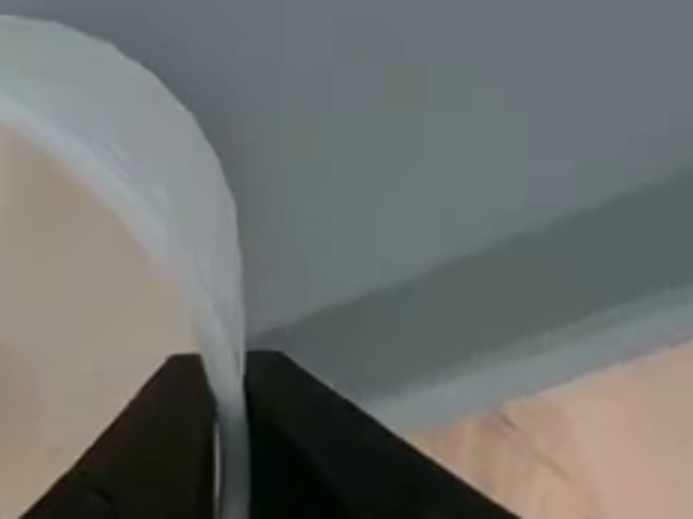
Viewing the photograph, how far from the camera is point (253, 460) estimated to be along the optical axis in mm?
94

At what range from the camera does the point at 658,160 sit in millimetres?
185

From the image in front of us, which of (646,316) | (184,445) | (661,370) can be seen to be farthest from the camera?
(661,370)

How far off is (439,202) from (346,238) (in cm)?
1.9

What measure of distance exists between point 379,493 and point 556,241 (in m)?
0.120

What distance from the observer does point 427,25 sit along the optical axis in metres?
0.180

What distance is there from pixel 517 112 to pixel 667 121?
25 mm

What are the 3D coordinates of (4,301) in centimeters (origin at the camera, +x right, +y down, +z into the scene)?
(-5.5, 0.7, 15.1)

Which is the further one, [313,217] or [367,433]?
[313,217]

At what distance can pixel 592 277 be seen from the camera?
182 mm

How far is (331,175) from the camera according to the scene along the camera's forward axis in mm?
190

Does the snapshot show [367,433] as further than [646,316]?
No

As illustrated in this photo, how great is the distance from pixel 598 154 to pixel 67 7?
0.335 ft

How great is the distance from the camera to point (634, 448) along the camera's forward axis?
209 mm

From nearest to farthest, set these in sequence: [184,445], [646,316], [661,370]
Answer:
1. [184,445]
2. [646,316]
3. [661,370]

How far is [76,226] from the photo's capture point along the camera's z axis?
14.7 cm

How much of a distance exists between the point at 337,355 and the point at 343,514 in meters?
0.121

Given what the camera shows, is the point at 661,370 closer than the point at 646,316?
No

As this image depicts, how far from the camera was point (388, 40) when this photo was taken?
0.181 m

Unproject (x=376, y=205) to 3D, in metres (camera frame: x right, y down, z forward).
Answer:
(0.005, -0.010, 0.191)

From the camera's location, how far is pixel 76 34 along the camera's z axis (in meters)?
0.179

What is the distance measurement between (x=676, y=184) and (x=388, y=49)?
0.055 meters

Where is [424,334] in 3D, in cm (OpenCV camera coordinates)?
(1.3, 1.4, 18.8)
